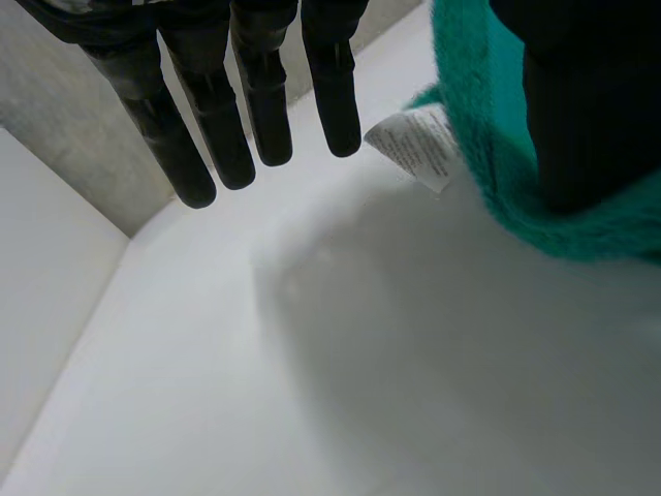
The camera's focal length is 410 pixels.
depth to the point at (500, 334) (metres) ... 0.112
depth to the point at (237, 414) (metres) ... 0.155
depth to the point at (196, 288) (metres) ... 0.278
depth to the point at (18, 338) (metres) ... 0.323
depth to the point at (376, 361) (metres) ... 0.132
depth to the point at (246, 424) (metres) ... 0.148
